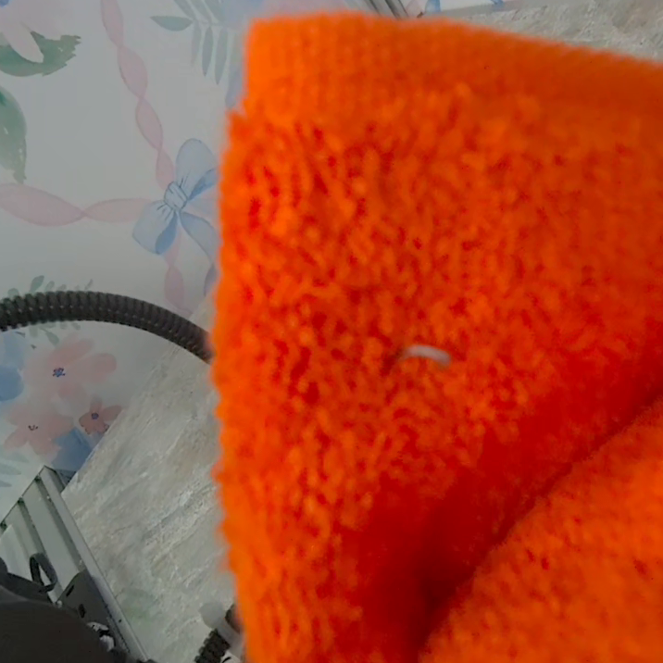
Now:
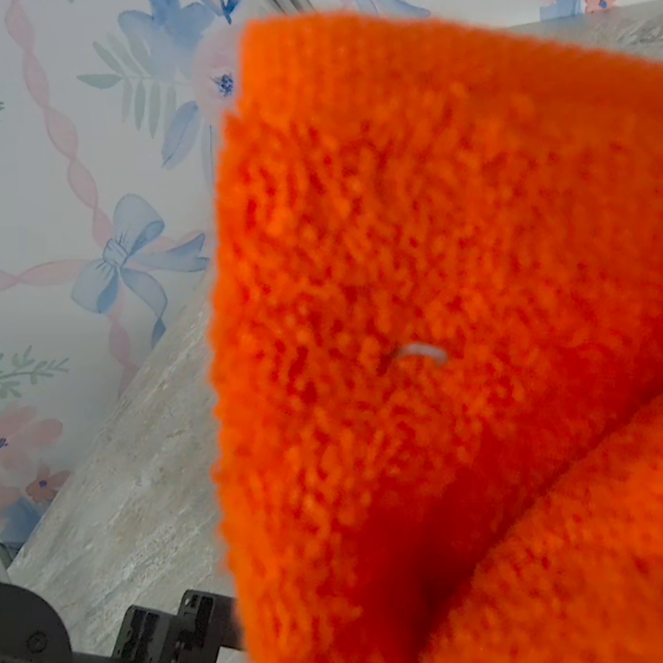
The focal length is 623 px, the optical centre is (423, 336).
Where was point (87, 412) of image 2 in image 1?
[141, 350]
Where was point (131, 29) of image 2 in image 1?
out of view
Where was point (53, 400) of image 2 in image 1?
[110, 335]
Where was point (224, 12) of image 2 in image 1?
out of view
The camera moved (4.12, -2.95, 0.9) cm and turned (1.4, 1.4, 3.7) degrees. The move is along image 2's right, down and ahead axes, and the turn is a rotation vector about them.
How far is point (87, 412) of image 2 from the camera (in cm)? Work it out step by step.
Same point in image 1: (141, 350)
Lens distortion: small
With the camera's turn undone = (141, 350) rotated by (-1.4, -1.4, -3.7) degrees = (124, 384)
Parallax in x = 124 − 87 = 37 px
Pixels from centre = 124 − 423 = -299 px
Depth = (focal length × move right − pixels from centre × move ahead) ÷ parallax = (623 × 4.12 − (-299) × 0.9) ÷ 37 = (2566.76 − (-269.1)) ÷ 37 = 2835.86 ÷ 37 = 76.6 cm
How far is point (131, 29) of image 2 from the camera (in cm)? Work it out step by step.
Same point in image 1: out of view, so can't triangulate
Depth ≈ 74.1 cm
